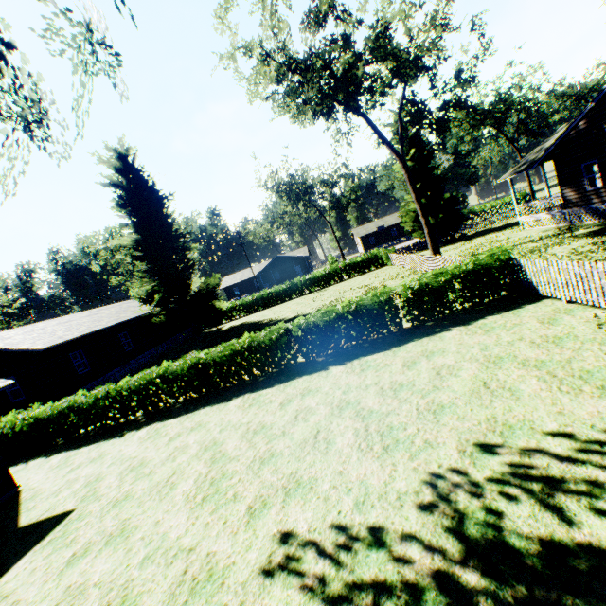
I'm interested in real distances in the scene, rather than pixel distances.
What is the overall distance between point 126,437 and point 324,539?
403 inches

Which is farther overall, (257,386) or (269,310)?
(269,310)

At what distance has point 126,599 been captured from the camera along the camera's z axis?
479 centimetres

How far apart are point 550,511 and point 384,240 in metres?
67.9

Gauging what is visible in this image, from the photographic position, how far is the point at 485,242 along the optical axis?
25406 mm

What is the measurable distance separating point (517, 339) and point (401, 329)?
443 centimetres

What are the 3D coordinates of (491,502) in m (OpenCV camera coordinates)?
(2.61, 2.75, 4.19)

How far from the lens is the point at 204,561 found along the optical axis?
4945 millimetres

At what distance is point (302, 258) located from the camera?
218 ft

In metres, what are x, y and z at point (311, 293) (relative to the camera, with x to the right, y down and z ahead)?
(1.07, -1.18, 36.06)

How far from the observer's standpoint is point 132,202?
92.8ft

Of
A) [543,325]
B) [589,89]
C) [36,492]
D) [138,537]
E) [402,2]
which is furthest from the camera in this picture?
[589,89]

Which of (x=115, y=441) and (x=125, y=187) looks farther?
(x=125, y=187)

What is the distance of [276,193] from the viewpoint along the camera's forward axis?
53.7 m

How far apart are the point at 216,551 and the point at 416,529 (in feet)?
10.8

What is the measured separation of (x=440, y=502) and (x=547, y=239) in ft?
65.9

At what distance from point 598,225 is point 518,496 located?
20.2m

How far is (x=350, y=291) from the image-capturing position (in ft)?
86.8

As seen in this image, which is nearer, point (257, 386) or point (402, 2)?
point (257, 386)

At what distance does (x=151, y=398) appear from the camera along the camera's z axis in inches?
514

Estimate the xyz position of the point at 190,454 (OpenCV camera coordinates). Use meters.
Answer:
(-3.19, 4.30, 8.62)

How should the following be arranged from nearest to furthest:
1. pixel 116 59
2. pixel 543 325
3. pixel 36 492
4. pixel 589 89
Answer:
pixel 543 325 → pixel 36 492 → pixel 116 59 → pixel 589 89

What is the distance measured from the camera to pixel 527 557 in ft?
11.3
